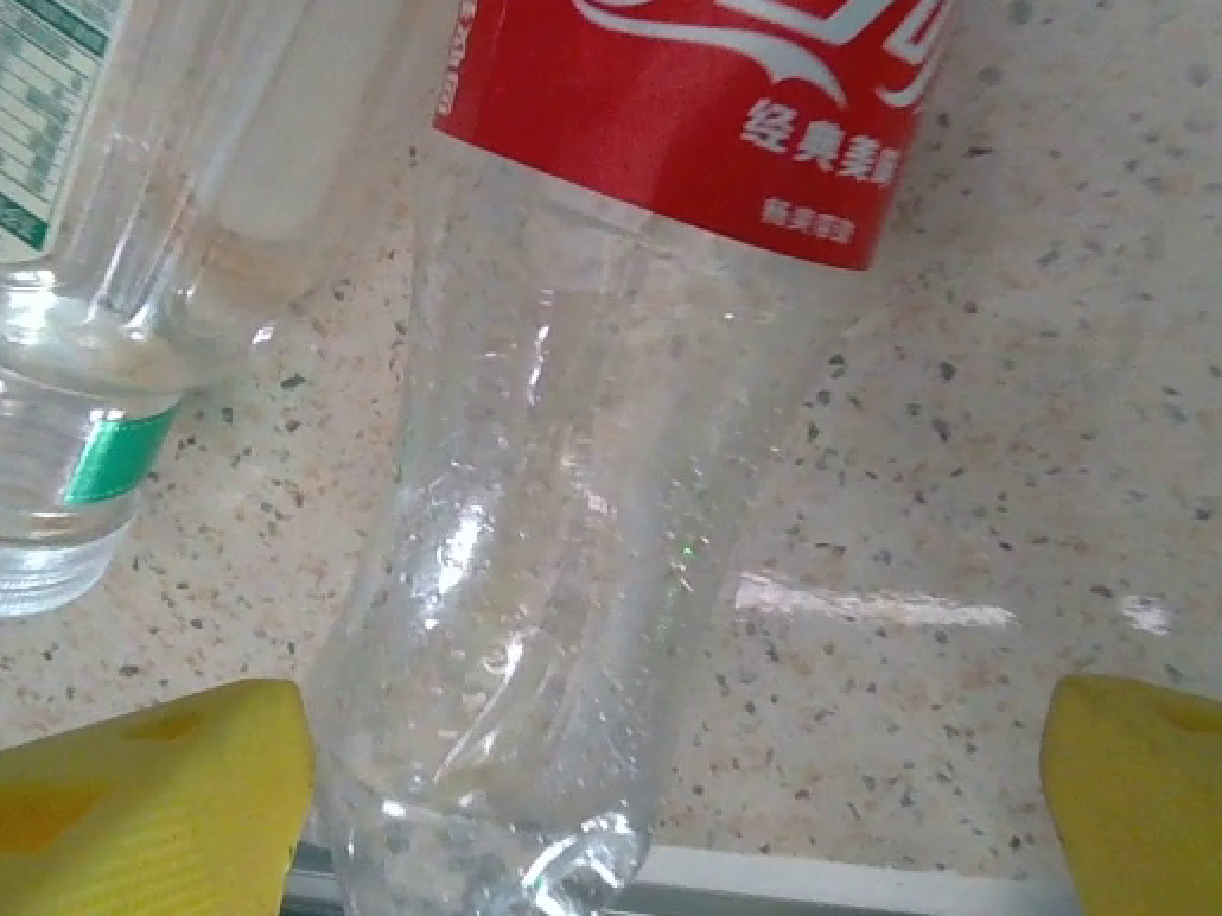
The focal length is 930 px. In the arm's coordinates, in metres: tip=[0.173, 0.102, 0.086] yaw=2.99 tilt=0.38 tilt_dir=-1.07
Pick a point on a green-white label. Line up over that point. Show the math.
Green-white label: at (48, 86)
Going straight down, the gripper lands at: (772, 506)
Error right in the image ~ -0.085 m
Error up in the image ~ 0.069 m
Image right, in the arm's axes = (cos(yaw), sin(yaw)) = (cos(2.99), sin(2.99)) = (-0.989, 0.151)
Image up, in the arm's axes = (-sin(yaw), cos(yaw)) = (-0.151, -0.989)
Move = error right * image right + error up * image up = -0.085 * (-0.989, 0.151) + 0.069 * (-0.151, -0.989) = (0.074, -0.081) m
Target = tip + move = (0.173, 0.102) + (0.074, -0.081) = (0.247, 0.021) m
Distance to move = sqrt(0.074**2 + (-0.081)**2) = 0.110 m
Already lined up (within 0.02 m)? 0.110 >= 0.02, so no
